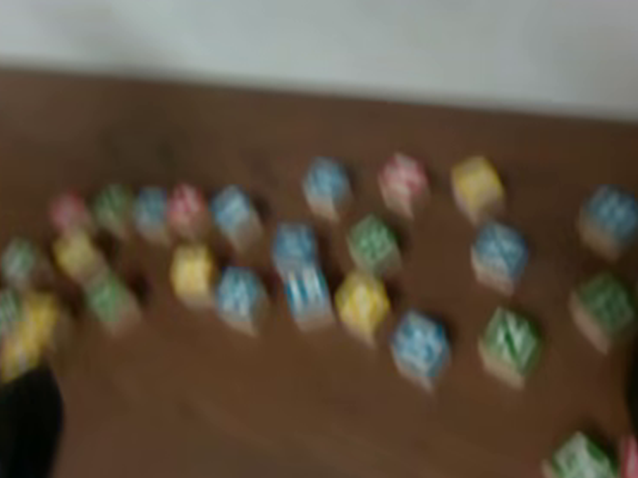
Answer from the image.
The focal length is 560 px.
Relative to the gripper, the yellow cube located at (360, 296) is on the right.
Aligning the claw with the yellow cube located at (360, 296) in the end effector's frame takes 24 mm right and 188 mm down.
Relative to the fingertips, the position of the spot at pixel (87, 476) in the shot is lower.
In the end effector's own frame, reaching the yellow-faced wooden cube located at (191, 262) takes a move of 117 mm left, 184 mm down and 334 mm forward.
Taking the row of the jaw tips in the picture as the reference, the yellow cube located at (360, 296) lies above it.
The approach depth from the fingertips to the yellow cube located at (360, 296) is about 292 mm.
